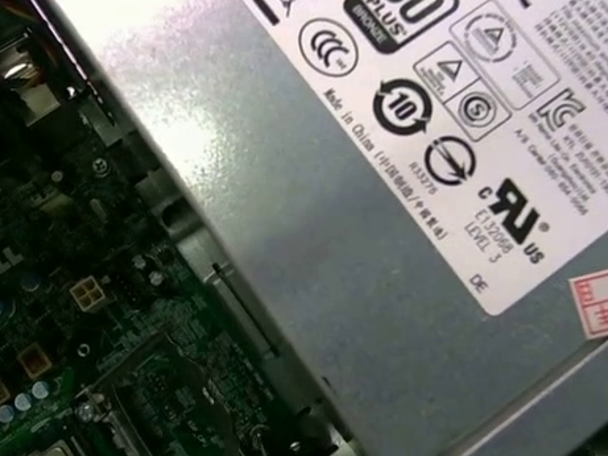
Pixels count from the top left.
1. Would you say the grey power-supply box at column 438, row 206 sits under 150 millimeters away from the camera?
Yes
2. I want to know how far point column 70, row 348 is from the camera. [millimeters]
185 millimeters from the camera.
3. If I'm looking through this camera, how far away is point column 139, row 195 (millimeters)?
Roughly 202 millimeters from the viewpoint.
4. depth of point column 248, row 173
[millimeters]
Roughly 59 millimeters from the viewpoint.
